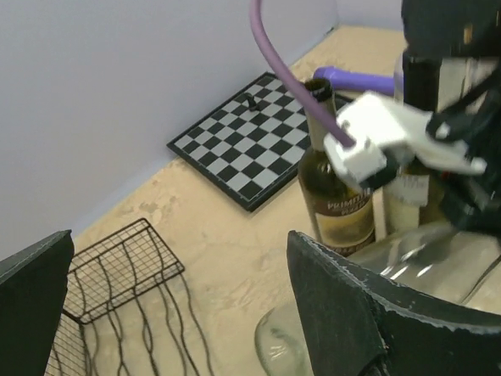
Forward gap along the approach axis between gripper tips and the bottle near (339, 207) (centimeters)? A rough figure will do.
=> Approx. 15 cm.
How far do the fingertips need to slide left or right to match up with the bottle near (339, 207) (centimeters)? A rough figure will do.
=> 16 cm right.
